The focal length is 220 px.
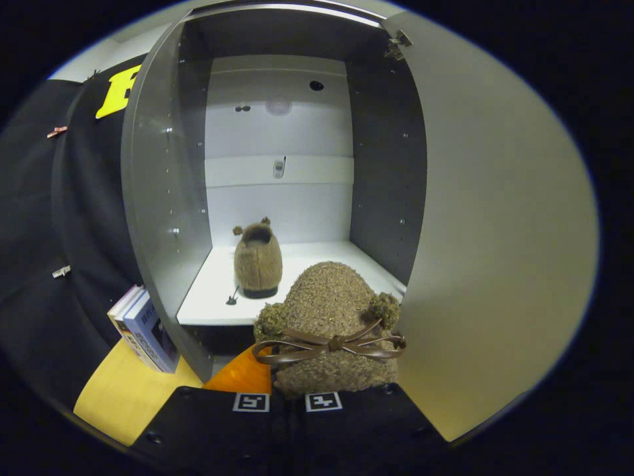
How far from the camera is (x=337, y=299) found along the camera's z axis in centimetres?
12.3

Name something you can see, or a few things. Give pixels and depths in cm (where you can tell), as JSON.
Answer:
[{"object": "white shelf", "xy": [203, 297], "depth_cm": 27.5}, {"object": "cabinet door", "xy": [494, 231]}, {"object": "shoe cabinet", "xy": [170, 185], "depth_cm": 24.0}, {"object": "brown bow", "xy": [330, 345], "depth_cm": 9.1}]

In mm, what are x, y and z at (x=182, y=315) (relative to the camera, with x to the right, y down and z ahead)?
(-175, 117, 230)

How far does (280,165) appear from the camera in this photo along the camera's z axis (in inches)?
17.94

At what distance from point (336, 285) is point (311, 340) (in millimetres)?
47

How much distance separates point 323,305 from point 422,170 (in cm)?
26.3

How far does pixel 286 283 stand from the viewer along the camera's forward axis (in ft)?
1.111

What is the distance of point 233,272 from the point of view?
0.359m

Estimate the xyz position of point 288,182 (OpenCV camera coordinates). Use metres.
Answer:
(-0.061, -0.146, 0.474)

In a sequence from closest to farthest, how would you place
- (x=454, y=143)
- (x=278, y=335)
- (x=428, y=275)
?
1. (x=278, y=335)
2. (x=454, y=143)
3. (x=428, y=275)

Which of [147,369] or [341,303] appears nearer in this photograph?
[341,303]

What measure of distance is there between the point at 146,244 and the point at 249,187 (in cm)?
31.5

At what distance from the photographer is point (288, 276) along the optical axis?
0.364 m

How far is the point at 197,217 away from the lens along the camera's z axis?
1.197 ft

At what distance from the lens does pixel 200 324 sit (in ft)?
0.770

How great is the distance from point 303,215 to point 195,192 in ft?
0.834

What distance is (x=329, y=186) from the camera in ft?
1.637

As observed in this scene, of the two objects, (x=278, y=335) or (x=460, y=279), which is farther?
(x=460, y=279)
